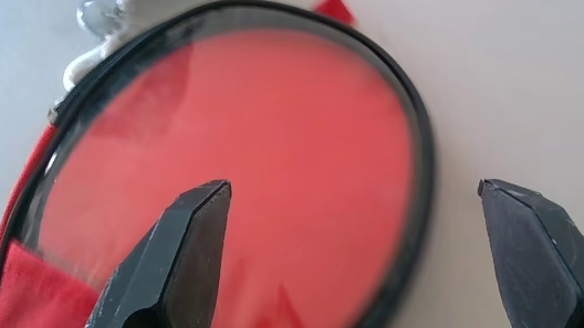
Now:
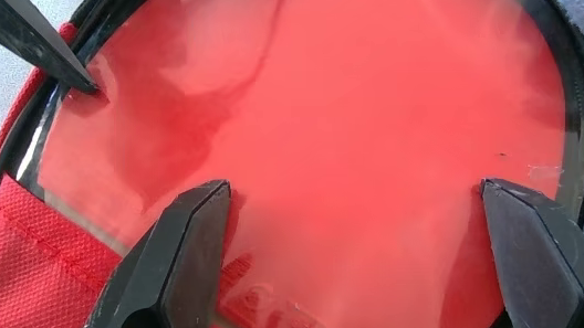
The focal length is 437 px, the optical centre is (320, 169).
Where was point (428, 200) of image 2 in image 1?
[330, 233]
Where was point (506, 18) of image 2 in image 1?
[384, 97]
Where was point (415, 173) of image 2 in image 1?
[320, 215]
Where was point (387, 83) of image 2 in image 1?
[300, 151]
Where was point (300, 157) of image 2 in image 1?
[239, 210]
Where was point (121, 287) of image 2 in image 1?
on the gripper
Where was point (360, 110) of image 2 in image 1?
[281, 173]
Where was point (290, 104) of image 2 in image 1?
[231, 172]
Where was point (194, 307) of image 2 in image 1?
on the gripper
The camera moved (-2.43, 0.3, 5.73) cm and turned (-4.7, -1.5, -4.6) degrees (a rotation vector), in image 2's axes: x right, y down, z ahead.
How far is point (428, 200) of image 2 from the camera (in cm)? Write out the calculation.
Same point in image 1: (330, 233)
Lens distortion: small
Without the rotation = (330, 233) rotated by (4.7, 1.5, 4.6) degrees = (338, 198)
Shift in x = 338 - 428 = -90 px
Pixels from centre = 338 - 320 = 18 px
Depth = (focal length * move right - pixels from centre * move ahead) / shift = (437 * (-2.43) - 18 * 5.73) / (-90) = (-1061.91 - 103.14) / (-90) = -1165.05 / (-90) = 12.9 cm
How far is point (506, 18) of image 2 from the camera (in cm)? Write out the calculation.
Same point in image 1: (384, 97)
Lens distortion: small
Without the rotation = (384, 97) rotated by (4.7, 1.5, 4.6) degrees = (404, 65)
Shift in x = 404 - 506 = -102 px
Pixels from centre = 404 - 320 = 84 px
Depth = (focal length * move right - pixels from centre * move ahead) / shift = (437 * (-2.43) - 84 * 5.73) / (-102) = (-1061.91 - 481.32) / (-102) = -1543.23 / (-102) = 15.1 cm
